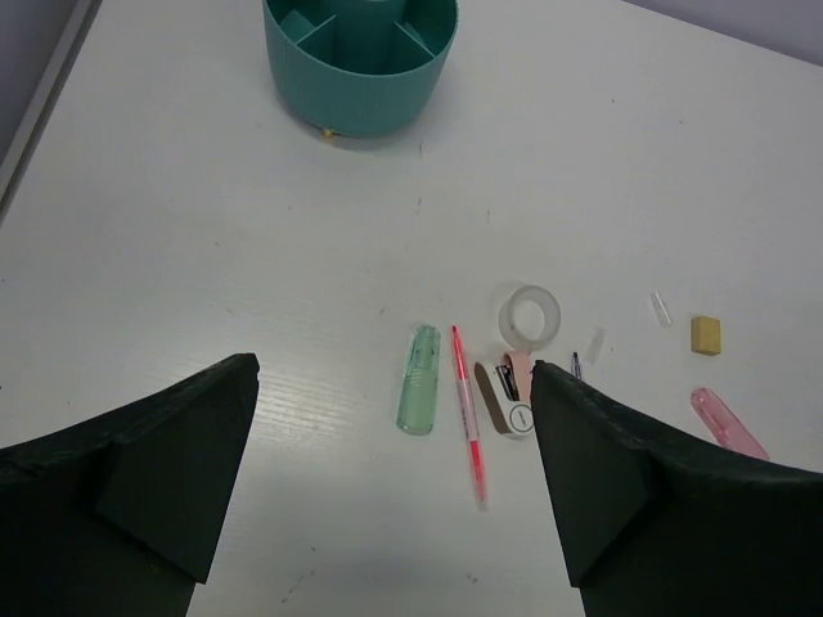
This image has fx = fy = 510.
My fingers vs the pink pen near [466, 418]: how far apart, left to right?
right: 0.048 m
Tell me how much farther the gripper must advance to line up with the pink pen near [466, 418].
~0.107 m
